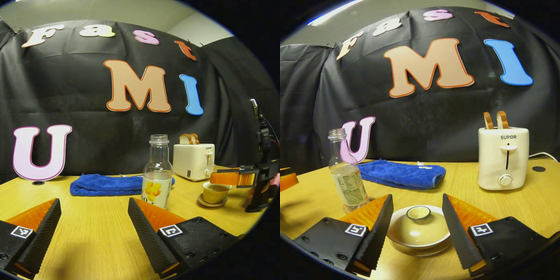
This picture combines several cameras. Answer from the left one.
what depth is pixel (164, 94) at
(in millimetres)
I'd estimate 745 mm.
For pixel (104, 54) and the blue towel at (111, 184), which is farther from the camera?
Pixel (104, 54) is farther.
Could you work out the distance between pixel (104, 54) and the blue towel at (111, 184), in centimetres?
I'd say 78.5 cm.
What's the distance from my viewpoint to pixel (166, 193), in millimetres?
Around 239 mm.
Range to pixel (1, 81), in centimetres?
36.1 cm from the camera.
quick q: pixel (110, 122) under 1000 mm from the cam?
yes
